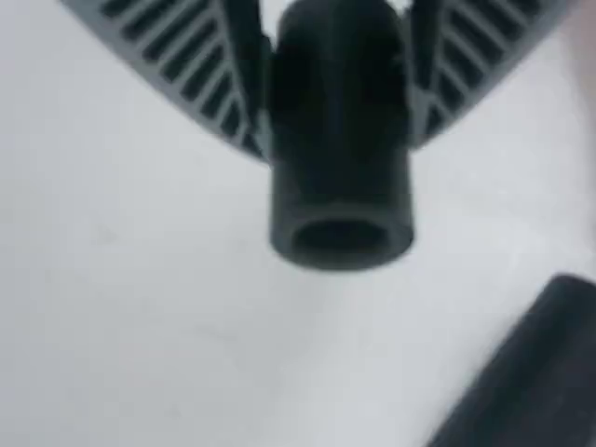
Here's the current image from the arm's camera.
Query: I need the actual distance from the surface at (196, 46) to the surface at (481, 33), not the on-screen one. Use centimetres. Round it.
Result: 5 centimetres
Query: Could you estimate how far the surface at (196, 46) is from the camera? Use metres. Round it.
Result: 0.07 metres
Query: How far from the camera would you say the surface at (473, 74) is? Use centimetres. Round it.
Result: 7 centimetres
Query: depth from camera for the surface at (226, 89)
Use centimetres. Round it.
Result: 8 centimetres
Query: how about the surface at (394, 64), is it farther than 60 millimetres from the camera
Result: Yes
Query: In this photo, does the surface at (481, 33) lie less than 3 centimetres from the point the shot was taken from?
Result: No
